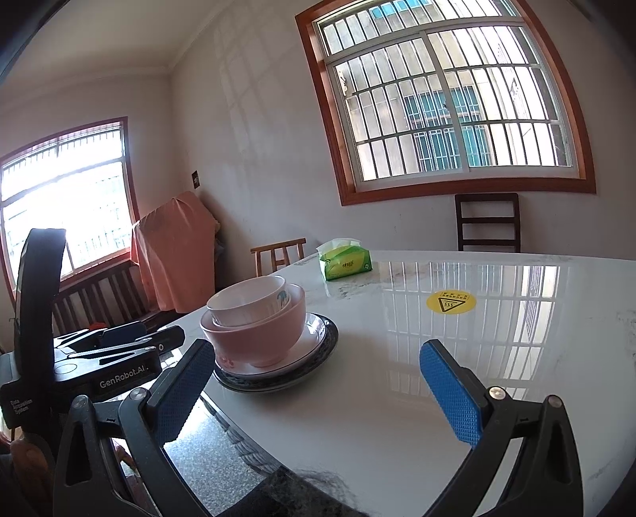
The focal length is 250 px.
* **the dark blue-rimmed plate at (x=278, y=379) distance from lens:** 26.2 centimetres.
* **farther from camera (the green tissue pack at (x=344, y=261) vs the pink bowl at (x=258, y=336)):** The green tissue pack.
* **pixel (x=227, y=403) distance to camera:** 27.2 centimetres.
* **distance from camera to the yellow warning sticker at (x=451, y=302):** 39.7 centimetres.
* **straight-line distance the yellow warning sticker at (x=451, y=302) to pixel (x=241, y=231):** 201.1 centimetres.
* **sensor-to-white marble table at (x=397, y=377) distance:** 26.4 centimetres.
